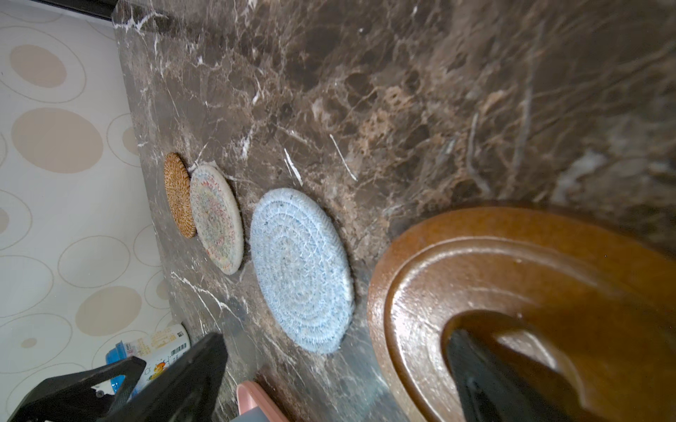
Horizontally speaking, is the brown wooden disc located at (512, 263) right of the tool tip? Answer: Yes
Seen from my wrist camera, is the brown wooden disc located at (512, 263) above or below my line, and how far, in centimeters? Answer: 4.1 centimeters up in the tool frame.
